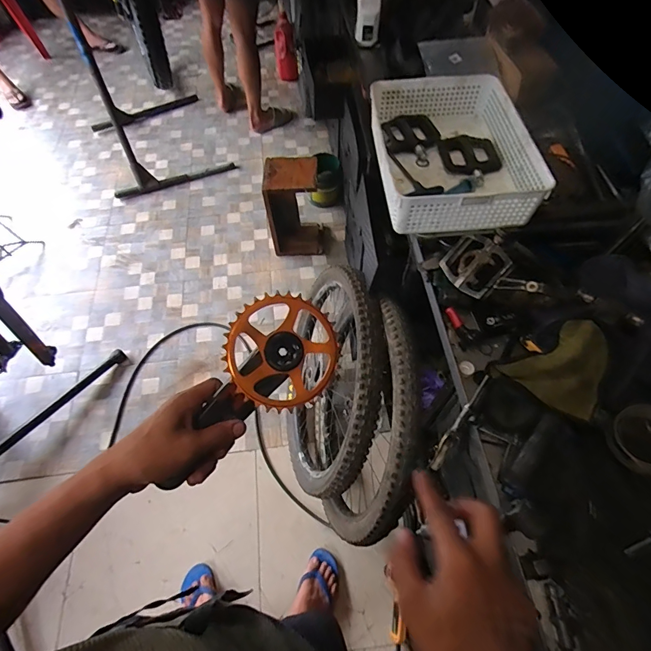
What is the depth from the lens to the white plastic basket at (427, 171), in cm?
69.6
